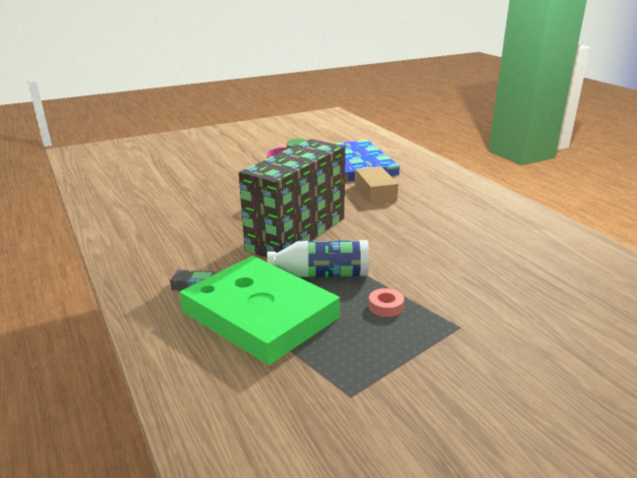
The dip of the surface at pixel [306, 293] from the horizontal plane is 0°.
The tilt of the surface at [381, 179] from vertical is 90°.
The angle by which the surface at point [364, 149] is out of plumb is 90°.
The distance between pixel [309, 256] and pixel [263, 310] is 168 millimeters.
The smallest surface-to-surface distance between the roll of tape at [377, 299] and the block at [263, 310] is 57 millimeters.
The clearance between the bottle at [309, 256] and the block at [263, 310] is 6 millimeters.
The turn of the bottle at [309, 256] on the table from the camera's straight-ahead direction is 89°.
